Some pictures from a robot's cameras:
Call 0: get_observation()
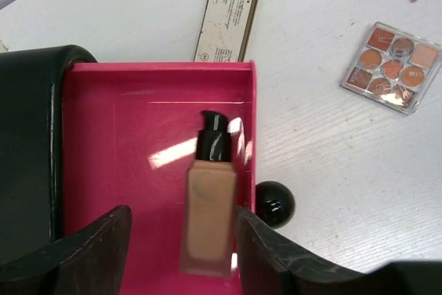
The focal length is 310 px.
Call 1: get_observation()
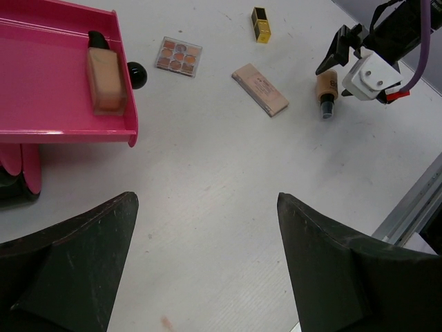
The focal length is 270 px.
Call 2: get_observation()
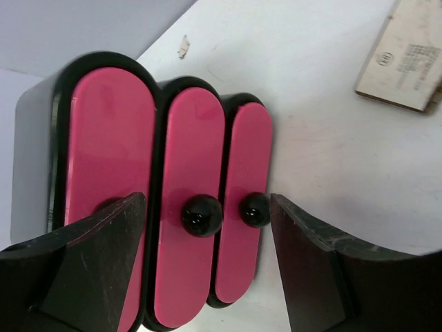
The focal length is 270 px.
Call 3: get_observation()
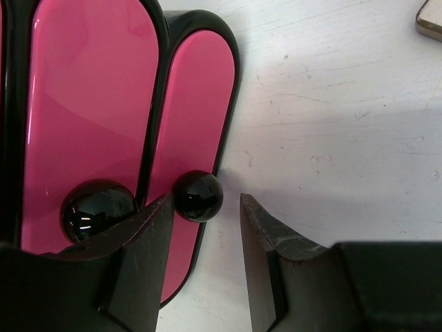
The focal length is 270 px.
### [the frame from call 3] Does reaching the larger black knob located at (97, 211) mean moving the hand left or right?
For the larger black knob located at (97, 211), it's left.

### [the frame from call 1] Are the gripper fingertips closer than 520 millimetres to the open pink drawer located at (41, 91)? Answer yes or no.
yes

